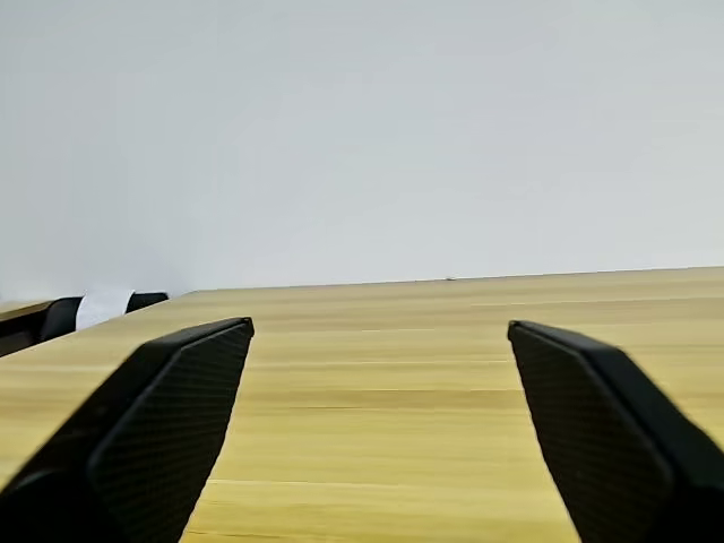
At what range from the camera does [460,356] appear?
395 millimetres

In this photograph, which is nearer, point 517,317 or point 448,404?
point 448,404

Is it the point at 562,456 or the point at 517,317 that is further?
the point at 517,317

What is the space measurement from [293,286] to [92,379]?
0.426m

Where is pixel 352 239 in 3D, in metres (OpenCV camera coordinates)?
(-0.033, -0.121, 0.748)

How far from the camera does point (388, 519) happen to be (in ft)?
0.656

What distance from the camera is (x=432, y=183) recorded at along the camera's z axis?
2.297 feet

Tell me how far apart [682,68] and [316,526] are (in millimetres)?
882

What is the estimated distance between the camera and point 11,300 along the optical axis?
2.827 ft

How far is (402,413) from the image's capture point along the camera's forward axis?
0.301m

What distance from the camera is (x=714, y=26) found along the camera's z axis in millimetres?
552

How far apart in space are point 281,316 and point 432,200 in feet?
1.266

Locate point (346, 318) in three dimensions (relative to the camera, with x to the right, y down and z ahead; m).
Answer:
(-0.034, 0.039, 0.549)

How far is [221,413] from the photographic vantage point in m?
0.084

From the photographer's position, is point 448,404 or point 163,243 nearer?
point 448,404

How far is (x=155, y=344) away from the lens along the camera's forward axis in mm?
69

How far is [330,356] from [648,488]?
38.4 cm

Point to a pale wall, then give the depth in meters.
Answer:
(363, 136), 0.691 meters
